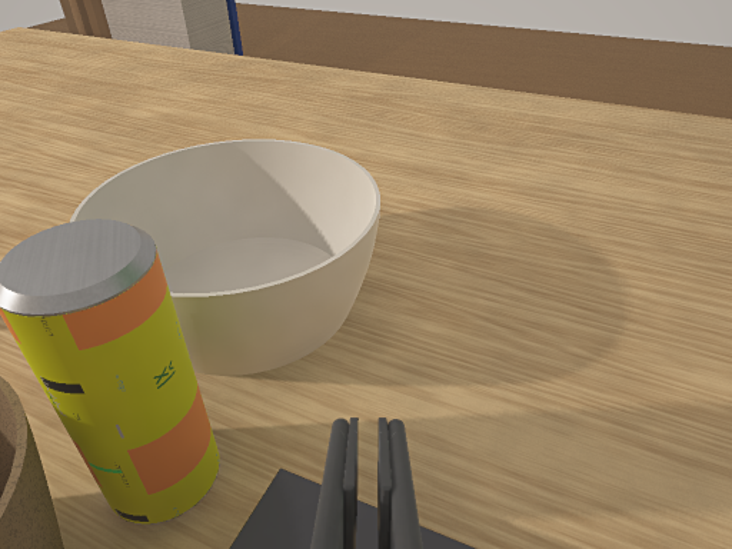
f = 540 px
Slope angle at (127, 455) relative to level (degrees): 90
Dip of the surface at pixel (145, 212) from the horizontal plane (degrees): 77
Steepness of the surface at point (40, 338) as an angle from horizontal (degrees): 90
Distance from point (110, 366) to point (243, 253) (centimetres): 23.1
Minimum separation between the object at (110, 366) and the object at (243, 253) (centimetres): 2.0
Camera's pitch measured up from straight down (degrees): 53
